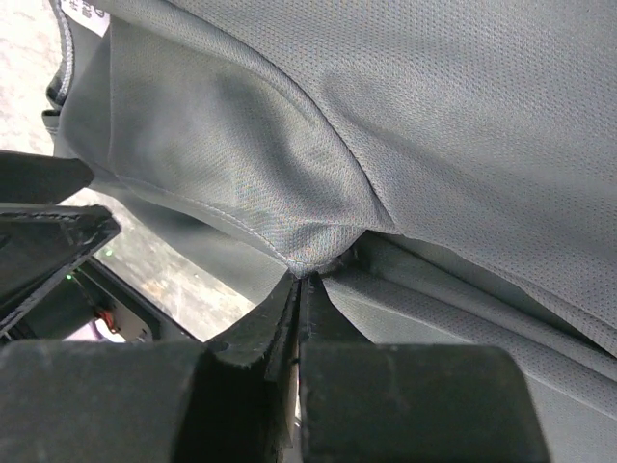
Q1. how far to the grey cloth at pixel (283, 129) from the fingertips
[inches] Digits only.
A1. 2

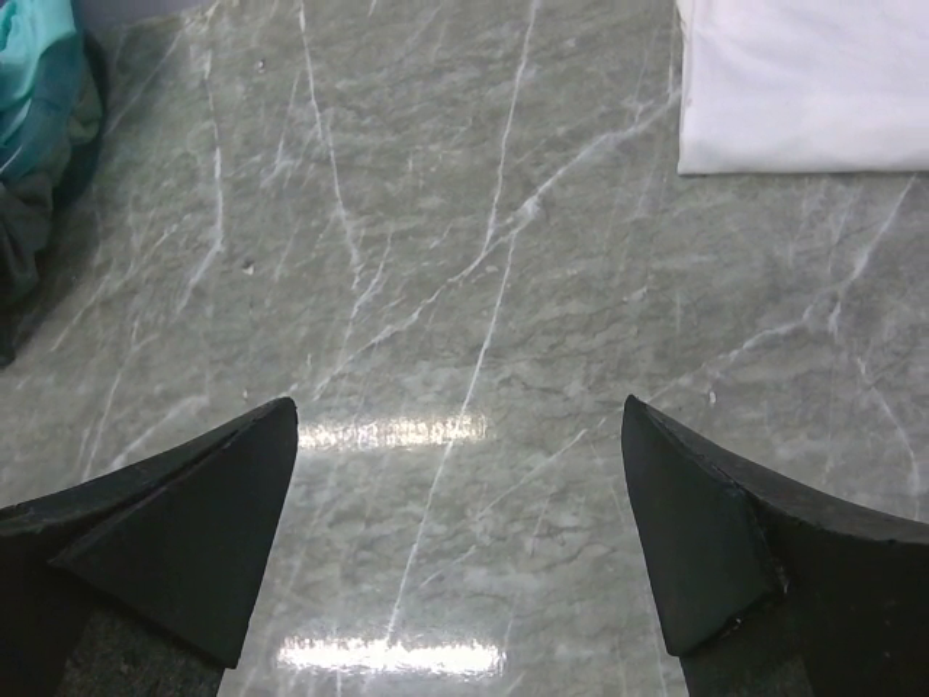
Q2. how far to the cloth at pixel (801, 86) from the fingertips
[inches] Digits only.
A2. 14

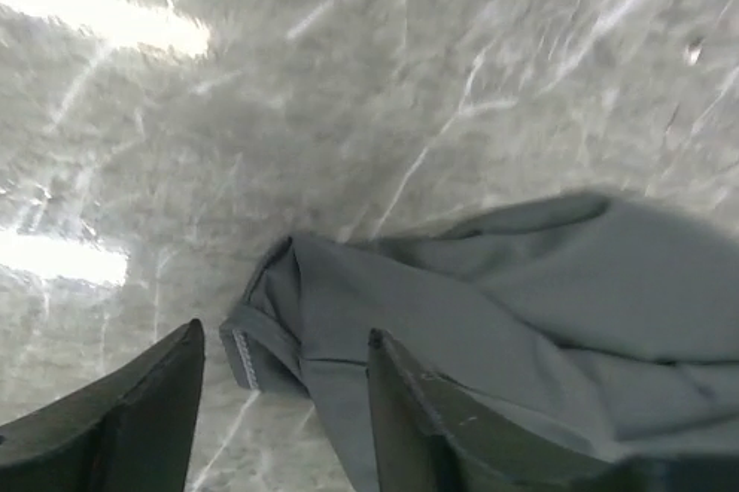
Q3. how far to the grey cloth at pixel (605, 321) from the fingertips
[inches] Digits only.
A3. 8

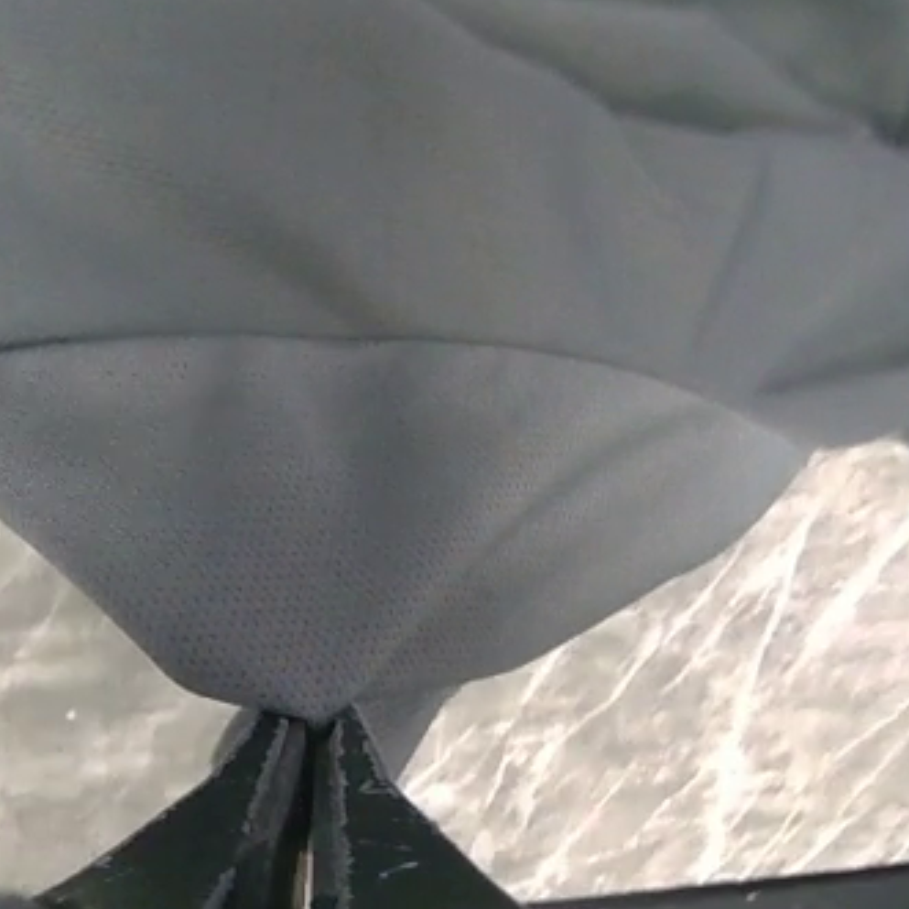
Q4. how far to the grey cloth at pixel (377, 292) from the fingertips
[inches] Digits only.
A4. 4

